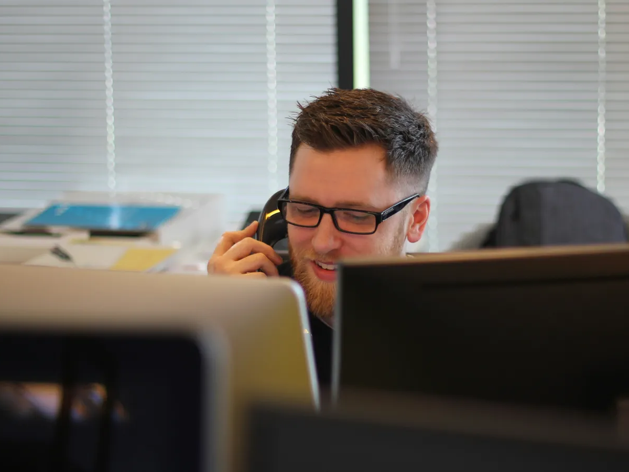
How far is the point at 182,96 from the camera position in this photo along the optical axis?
305cm

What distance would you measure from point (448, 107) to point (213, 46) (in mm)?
911

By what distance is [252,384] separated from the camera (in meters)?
0.64

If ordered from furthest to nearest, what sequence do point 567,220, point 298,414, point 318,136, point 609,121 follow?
point 609,121, point 567,220, point 318,136, point 298,414

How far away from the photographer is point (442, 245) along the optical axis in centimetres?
306

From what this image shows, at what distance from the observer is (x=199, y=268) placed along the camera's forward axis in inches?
92.8

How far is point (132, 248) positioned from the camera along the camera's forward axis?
2362 mm

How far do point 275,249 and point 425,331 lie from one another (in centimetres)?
116

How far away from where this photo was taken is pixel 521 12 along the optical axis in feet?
9.52

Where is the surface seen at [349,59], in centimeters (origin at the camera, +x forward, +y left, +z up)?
(292, -13, 65)

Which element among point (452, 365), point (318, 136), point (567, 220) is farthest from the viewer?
point (567, 220)

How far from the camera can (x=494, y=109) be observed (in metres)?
2.96

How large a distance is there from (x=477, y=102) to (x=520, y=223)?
87cm

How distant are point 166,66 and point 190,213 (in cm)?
72

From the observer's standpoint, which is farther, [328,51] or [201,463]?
[328,51]

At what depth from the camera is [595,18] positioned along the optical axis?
113 inches

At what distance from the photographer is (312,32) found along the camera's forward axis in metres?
2.98

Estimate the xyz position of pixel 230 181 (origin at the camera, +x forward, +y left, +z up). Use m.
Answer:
(3.08, 0.32, 0.21)

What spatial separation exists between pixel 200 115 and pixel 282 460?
8.71 feet

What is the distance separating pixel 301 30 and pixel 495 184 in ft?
3.04

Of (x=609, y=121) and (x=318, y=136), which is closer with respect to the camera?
(x=318, y=136)

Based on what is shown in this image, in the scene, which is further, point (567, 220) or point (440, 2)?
point (440, 2)

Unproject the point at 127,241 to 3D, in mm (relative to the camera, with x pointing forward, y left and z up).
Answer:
(2418, 558, -16)
